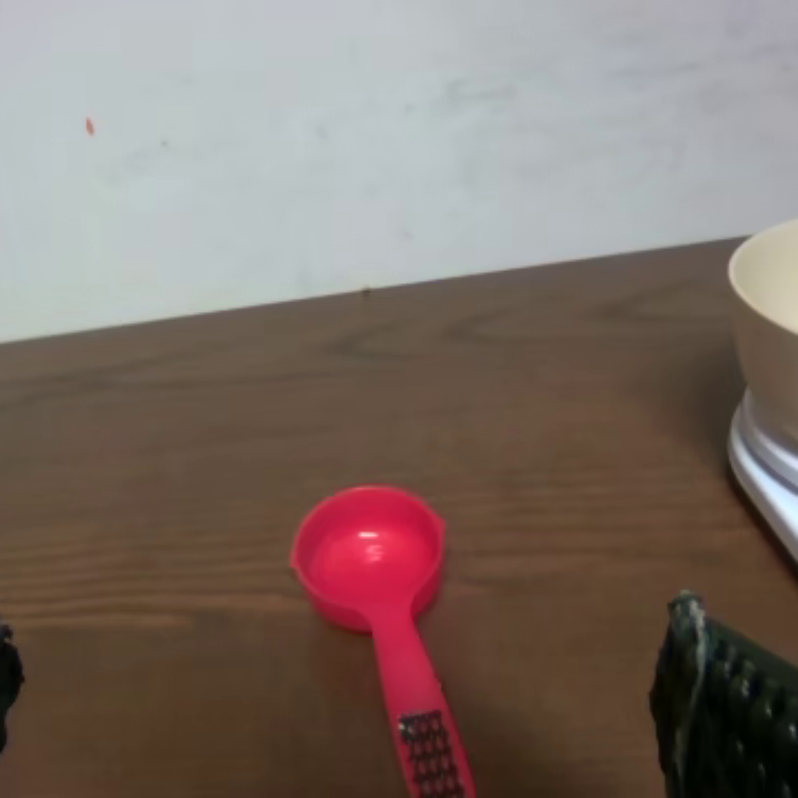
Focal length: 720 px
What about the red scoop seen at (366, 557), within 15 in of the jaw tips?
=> yep
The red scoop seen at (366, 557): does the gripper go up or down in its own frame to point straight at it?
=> down
